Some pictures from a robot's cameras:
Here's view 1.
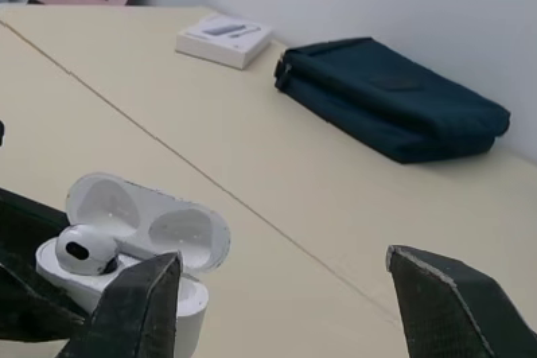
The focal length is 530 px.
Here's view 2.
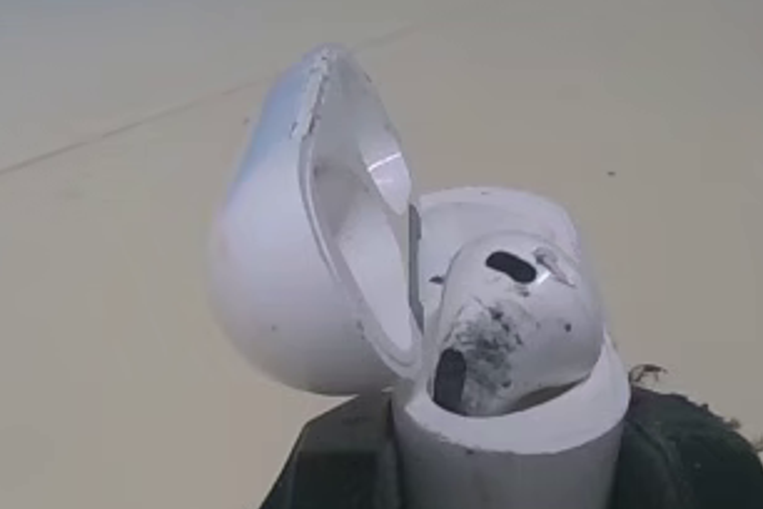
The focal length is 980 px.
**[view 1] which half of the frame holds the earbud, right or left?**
left

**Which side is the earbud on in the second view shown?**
right

